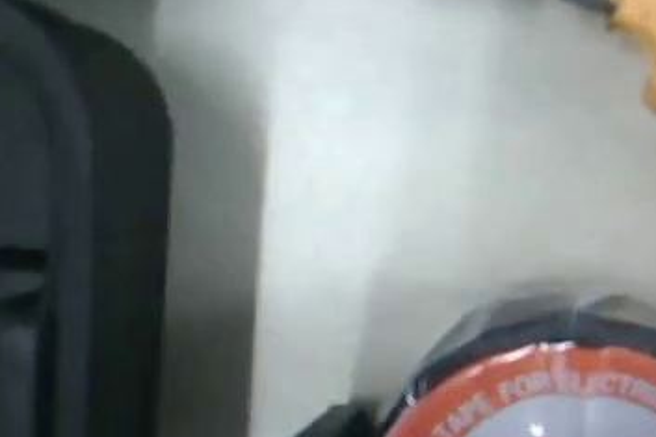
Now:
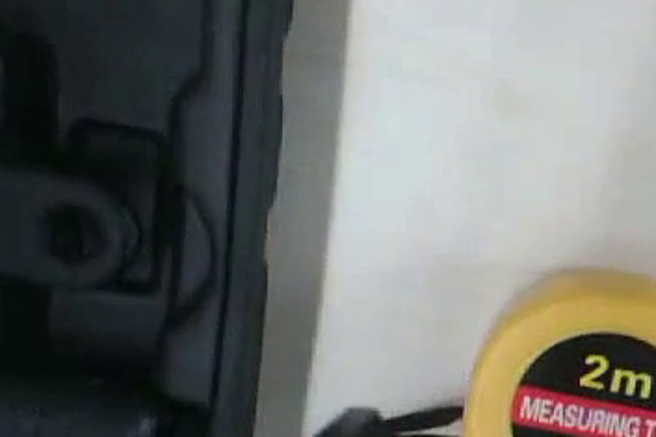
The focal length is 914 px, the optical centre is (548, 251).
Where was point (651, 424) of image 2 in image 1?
out of view
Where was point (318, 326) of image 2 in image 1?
out of view
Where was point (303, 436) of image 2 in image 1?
on the gripper
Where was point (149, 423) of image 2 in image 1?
out of view
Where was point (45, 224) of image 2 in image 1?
out of view
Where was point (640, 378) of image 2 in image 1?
out of view
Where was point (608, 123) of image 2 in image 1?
out of view
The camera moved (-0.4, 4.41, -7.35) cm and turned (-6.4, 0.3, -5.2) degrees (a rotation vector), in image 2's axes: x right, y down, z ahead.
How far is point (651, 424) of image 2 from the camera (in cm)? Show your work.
Match in image 1: out of view, so can't triangulate
Estimated depth: about 18.6 cm
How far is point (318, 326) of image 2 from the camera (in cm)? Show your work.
Match in image 1: out of view, so can't triangulate
Estimated depth: about 21.2 cm
